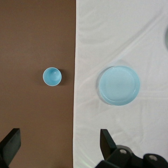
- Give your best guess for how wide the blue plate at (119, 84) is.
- Approximately 7.5 inches.
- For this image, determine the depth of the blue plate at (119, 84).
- Approximately 24.6 inches.
